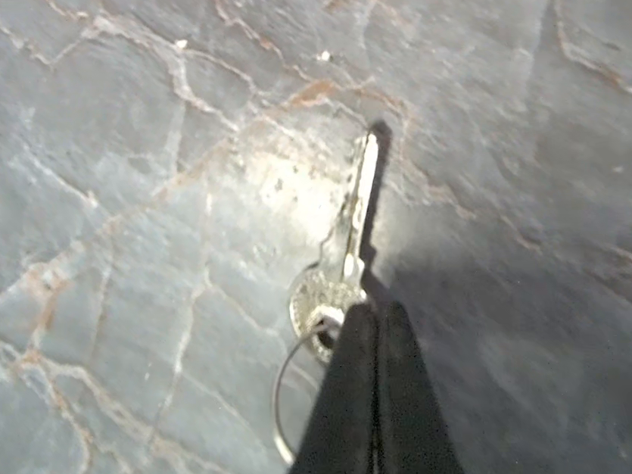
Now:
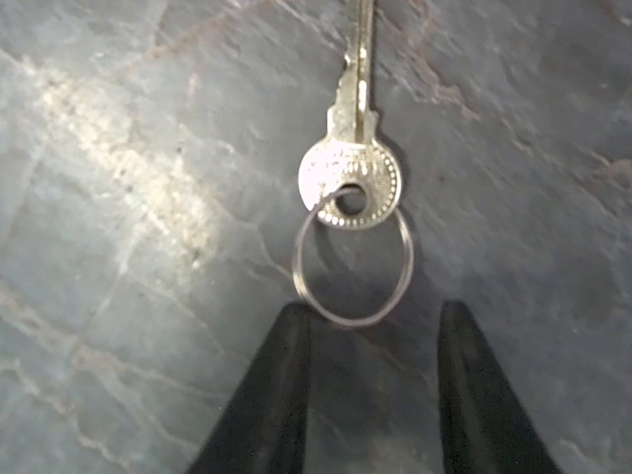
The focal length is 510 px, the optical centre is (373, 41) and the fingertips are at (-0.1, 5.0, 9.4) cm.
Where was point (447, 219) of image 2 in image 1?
[456, 325]
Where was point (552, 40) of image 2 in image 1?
[546, 124]
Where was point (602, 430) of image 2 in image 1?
out of view
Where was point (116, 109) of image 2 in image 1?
[156, 231]
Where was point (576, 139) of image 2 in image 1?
[592, 234]
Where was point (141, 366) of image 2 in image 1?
[202, 457]
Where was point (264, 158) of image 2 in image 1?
[275, 268]
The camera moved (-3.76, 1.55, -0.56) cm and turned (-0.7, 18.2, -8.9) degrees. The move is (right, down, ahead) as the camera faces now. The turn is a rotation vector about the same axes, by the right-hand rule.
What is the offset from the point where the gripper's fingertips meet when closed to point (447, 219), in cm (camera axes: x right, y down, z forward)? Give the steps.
Match in image 1: (456, 325)
Lens distortion: small
Without the rotation = (456, 325) rotated by (0.7, -18.2, 8.9) degrees = (248, 317)
Parallax in x = 248 - 447 = -199 px
Pixels from centre = 248 - 373 = -125 px
Depth = (focal length · move right - pixels from centre · move ahead) / parallax = (510 · (-3.76) - (-125) · (-0.56)) / (-199) = (-1917.6 - 70) / (-199) = -1987.6 / (-199) = 10.0 cm
Right of the camera ≈ 1.5 cm
Down from the camera ≈ 3.3 cm
Offset = (right, down, depth) - fingertips = (1.5, 3.3, 10.0) - (-0.1, 5.0, 9.4) = (1.6, -1.7, 0.6) cm
If I closed now, would that point be between the fingertips? maybe
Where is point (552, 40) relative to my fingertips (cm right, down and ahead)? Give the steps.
Match in image 1: (546, 124)
Lens distortion: small
Without the rotation = (546, 124) rotated by (0.7, -18.2, 8.9) degrees = (365, 126)
Parallax in x = 365 - 552 = -187 px
Pixels from centre = 365 - 373 = -8 px
Depth = (focal length · move right - pixels from centre · move ahead) / parallax = (510 · (-3.76) - (-8) · (-0.56)) / (-187) = (-1917.6 - 4.48) / (-187) = -1922.08 / (-187) = 10.3 cm
Right of the camera = (x - centre x) · depth / focal length = (552 - 373) · 10.3 / 510 = 3.6 cm
Down from the camera = (y - centre y) · depth / focal length = (40 - 41) · 10.3 / 510 = 0.0 cm
Offset = (right, down, depth) - fingertips = (3.6, 0.0, 10.3) - (-0.1, 5.0, 9.4) = (3.7, -5.0, 0.9) cm
If I closed now, would that point be between the fingertips? no
